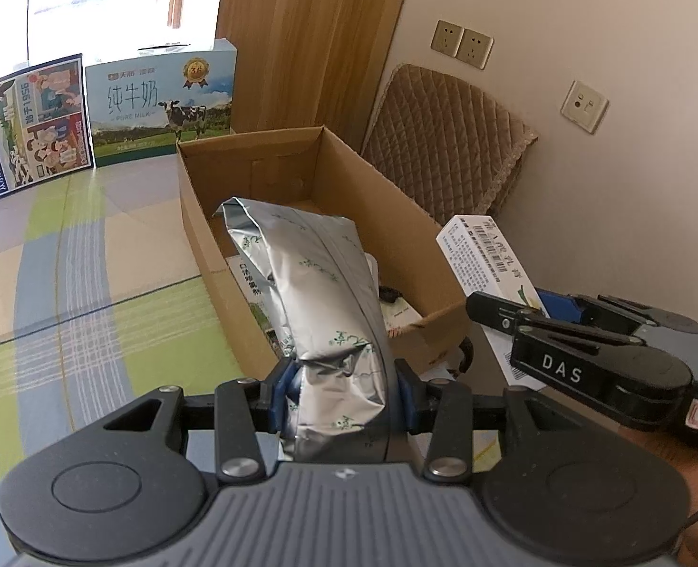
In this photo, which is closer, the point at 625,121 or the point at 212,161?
the point at 212,161

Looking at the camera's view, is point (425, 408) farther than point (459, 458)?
Yes

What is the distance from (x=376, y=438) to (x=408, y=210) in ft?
0.999

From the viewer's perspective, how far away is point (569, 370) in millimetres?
121

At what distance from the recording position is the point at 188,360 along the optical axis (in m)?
0.320

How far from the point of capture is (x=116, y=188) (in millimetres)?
469

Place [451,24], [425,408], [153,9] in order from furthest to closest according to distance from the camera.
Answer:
[153,9], [451,24], [425,408]

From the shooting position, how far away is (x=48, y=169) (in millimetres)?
429

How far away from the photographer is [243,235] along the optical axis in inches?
4.94

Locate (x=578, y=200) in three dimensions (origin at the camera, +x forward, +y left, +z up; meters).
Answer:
(0.591, -0.461, 0.165)

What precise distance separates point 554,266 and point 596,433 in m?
0.738

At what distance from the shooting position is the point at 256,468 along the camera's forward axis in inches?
2.38

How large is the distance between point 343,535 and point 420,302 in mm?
363

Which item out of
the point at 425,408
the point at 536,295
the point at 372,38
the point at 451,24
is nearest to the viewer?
the point at 425,408

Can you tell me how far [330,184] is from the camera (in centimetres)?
48.1

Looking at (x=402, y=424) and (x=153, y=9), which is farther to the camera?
(x=153, y=9)

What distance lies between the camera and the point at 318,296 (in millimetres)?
113

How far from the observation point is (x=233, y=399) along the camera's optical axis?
0.087 meters

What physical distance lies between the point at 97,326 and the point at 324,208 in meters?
0.348

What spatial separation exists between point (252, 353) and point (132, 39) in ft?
5.181

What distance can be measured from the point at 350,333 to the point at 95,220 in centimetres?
48.7

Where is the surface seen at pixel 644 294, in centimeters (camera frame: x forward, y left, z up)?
(52.6, -58.9, -2.5)

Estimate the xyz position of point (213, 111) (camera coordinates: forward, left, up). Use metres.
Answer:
(0.543, 0.238, 0.303)
